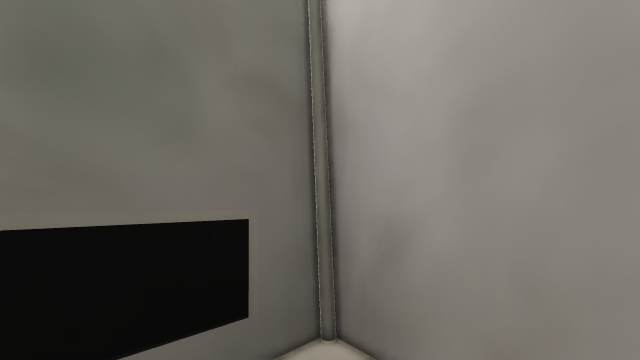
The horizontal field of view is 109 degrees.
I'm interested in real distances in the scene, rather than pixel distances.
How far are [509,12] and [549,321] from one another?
1.965 feet

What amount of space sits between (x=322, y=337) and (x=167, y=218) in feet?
2.062

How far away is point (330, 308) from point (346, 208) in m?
0.349

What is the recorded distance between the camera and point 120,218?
524 mm

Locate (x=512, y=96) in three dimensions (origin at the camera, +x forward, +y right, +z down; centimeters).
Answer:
(46.9, 38.7, -16.8)

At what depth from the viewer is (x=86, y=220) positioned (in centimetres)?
49.0

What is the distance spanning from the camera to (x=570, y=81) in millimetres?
407

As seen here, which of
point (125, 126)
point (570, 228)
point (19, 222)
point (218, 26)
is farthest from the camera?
point (218, 26)

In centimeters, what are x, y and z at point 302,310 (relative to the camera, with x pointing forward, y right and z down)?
(78.3, -5.9, 43.9)

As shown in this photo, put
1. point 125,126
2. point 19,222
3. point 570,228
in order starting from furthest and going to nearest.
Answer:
point 125,126, point 19,222, point 570,228

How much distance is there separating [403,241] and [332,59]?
72.2 cm

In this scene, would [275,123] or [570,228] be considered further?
[275,123]

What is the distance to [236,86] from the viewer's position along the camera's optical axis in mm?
744

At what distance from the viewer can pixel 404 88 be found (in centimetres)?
66.0

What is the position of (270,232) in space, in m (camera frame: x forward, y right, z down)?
(0.749, -0.159, 0.169)

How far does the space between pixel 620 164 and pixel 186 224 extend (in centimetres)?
85.8

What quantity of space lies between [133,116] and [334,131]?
1.963 feet

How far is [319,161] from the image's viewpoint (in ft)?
2.878

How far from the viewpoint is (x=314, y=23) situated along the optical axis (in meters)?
0.960

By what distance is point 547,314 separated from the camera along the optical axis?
412 mm

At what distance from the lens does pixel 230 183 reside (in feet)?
2.263

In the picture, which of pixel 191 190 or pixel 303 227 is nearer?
pixel 191 190
